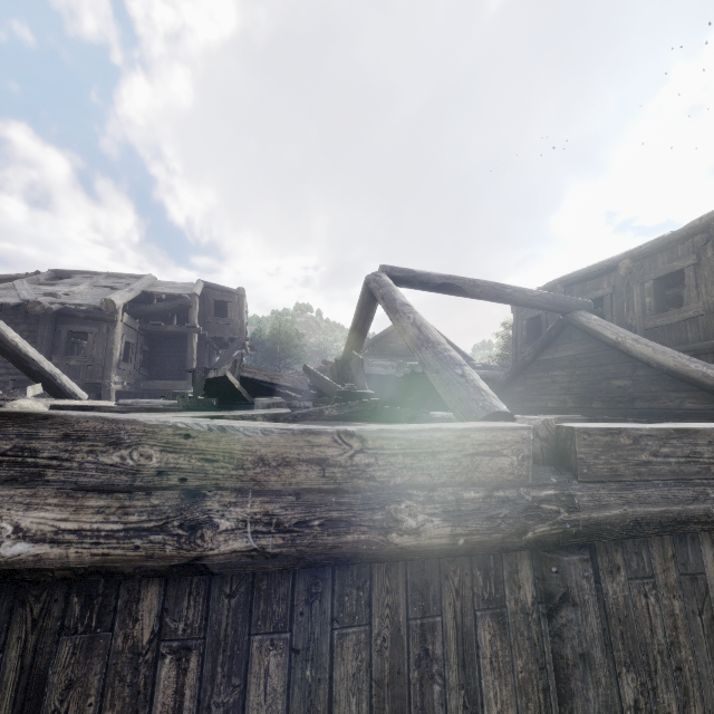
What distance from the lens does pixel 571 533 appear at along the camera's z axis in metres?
2.51

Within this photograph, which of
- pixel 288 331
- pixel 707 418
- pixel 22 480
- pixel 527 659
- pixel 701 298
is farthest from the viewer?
pixel 288 331

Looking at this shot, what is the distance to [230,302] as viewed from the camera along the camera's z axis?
2031 centimetres

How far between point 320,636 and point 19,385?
16410 millimetres

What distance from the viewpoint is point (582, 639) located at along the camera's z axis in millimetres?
2334

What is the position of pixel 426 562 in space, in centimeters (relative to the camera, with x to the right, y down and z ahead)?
(46, 135, 234)

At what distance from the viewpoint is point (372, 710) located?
2092mm

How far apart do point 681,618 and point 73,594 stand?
4.03m

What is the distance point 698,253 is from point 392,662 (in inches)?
415

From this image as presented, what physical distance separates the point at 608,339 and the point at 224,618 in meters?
7.98

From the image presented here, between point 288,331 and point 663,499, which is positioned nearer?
point 663,499

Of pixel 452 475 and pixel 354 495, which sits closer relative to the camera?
pixel 354 495

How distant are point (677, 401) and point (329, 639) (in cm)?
673

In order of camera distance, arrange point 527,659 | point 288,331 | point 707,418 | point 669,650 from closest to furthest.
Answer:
point 527,659
point 669,650
point 707,418
point 288,331

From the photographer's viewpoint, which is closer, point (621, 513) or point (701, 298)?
point (621, 513)

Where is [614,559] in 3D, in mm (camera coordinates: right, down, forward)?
(1901, 1497, 2639)

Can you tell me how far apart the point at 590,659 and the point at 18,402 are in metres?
5.57

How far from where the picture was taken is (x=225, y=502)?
2070 millimetres

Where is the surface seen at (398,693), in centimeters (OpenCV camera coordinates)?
(25, 202, 214)

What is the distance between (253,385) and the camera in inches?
225

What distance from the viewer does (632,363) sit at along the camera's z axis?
678 cm

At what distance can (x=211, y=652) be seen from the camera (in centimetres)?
198

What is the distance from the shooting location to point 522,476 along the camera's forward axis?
257cm
